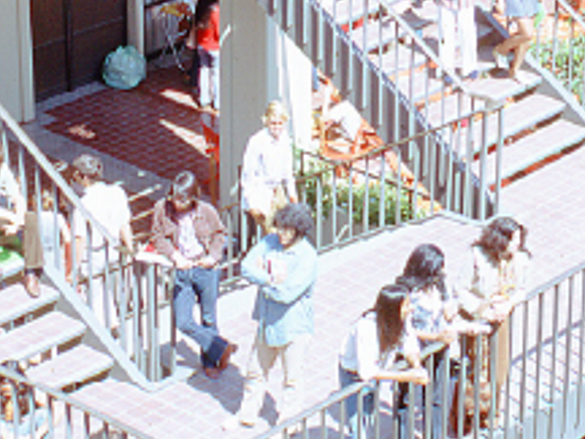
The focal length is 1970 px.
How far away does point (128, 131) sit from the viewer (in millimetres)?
20952

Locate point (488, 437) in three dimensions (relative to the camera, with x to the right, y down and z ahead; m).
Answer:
(1.18, 1.31, 11.81)

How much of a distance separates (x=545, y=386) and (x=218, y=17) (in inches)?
304

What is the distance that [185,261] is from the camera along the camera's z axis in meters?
12.4

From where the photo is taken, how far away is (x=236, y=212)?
623 inches

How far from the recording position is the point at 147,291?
12205mm

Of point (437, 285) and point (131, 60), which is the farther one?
point (131, 60)

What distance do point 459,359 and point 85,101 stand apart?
35.3 feet

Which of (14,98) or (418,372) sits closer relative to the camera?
(418,372)

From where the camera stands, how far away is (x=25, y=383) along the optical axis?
425 inches

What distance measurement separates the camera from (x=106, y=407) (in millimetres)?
12033

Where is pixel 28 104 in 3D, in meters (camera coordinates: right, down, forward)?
(-2.82, -1.23, 21.07)

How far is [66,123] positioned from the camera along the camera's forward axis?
21.2m

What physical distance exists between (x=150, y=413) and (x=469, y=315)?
206 cm

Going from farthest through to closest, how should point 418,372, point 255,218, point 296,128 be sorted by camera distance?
point 296,128
point 255,218
point 418,372

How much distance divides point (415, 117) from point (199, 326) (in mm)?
2919

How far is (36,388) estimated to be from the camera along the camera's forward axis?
10.8 meters

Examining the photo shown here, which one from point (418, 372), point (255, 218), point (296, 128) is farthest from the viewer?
point (296, 128)

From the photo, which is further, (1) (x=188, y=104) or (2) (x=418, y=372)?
(1) (x=188, y=104)

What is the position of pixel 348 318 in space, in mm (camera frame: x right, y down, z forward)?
(372, 661, 13182)

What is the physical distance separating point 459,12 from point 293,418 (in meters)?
5.29

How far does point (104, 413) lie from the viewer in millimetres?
11421

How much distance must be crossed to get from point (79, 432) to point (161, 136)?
9157 mm
